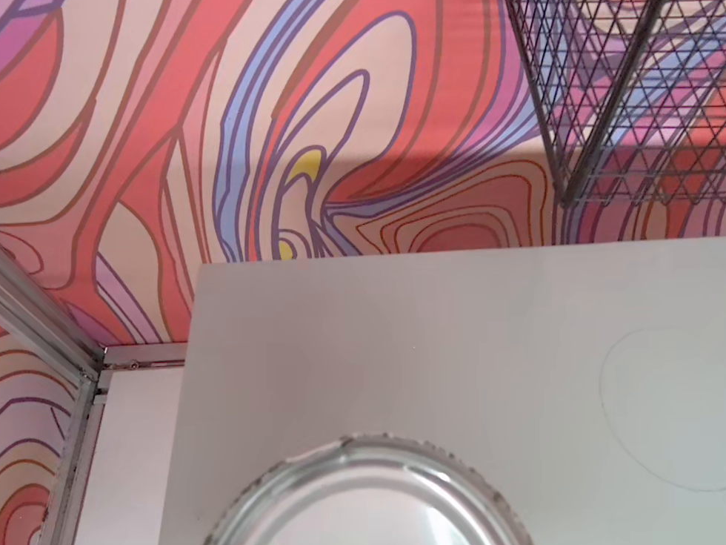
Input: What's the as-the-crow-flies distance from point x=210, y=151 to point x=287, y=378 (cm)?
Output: 28.2
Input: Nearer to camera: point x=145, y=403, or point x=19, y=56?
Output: point x=19, y=56
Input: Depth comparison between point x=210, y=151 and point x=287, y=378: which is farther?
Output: point x=210, y=151
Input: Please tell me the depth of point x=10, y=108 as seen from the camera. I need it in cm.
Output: 38.6
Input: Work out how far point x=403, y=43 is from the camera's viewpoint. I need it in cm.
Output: 35.8
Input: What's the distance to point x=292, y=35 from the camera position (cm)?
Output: 35.4
